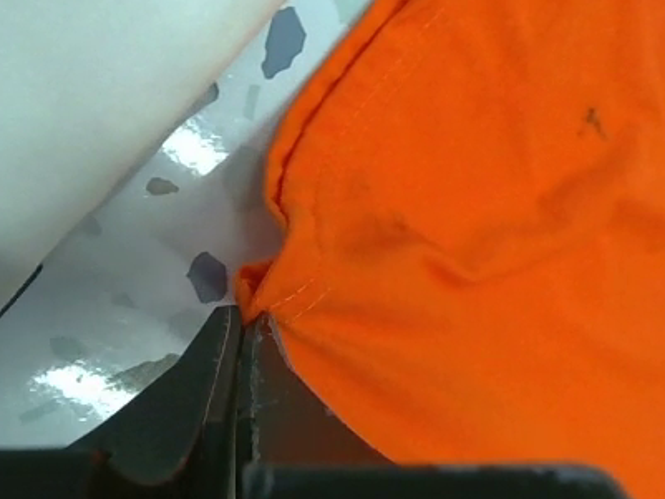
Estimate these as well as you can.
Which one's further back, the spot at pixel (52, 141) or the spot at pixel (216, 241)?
spot at pixel (216, 241)
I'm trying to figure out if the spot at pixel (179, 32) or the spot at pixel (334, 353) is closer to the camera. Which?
spot at pixel (179, 32)
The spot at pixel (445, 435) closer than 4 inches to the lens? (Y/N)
N
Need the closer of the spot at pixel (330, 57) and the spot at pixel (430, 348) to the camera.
spot at pixel (330, 57)
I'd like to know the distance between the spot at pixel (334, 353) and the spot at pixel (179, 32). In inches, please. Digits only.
4.7
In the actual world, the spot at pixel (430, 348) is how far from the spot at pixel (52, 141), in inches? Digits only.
6.1
